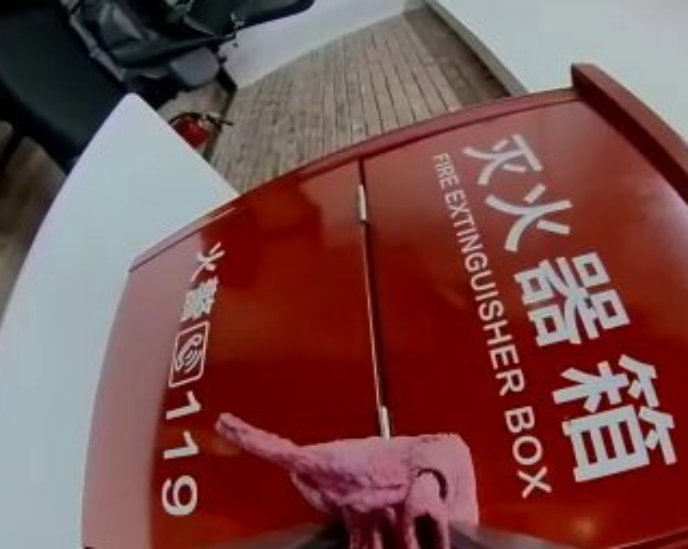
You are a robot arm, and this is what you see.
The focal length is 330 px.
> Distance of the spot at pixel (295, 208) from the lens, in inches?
10.7 in
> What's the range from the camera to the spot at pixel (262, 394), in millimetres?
179 mm
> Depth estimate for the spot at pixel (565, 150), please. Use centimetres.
18.6 cm
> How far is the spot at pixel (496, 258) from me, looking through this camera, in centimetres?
16.1 cm
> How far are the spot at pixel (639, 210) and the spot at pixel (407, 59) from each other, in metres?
1.690 m
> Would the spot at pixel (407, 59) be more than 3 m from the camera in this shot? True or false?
false
